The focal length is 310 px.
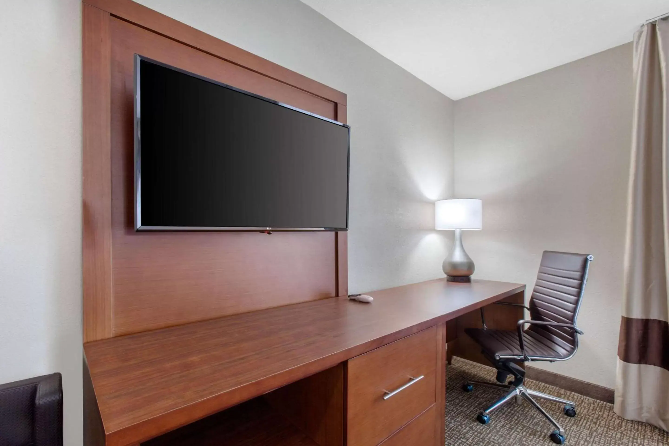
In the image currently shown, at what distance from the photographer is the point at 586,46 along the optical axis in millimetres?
2201

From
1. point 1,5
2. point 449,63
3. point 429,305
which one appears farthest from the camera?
point 449,63

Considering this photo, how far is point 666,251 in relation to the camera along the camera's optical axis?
184cm

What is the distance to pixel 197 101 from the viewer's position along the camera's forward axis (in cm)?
121

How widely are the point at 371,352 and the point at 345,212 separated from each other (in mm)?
880

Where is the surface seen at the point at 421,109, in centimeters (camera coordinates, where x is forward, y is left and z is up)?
(266, -75, 99)

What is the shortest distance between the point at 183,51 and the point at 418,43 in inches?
62.5

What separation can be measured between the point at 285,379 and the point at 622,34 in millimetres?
2943

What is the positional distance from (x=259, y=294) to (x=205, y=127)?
31.0 inches

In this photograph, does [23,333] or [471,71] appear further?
[471,71]

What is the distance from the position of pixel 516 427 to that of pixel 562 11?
2.52 metres

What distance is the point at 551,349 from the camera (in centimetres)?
187

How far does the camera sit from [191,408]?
67 cm

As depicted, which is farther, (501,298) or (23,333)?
(501,298)

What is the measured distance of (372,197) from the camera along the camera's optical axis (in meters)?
2.15

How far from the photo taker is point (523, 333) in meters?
2.11

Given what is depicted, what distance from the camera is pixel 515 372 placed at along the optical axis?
1970mm

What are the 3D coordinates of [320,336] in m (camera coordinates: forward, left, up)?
(1.12, 0.05, -0.41)

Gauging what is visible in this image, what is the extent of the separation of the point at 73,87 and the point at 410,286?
2.14 m

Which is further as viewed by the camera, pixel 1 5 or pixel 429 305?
pixel 429 305

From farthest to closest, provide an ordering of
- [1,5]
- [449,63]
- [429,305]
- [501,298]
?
[449,63] > [501,298] > [429,305] > [1,5]

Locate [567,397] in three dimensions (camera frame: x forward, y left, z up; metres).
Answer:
(2.24, -1.70, -1.27)

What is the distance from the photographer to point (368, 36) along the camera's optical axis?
205 centimetres
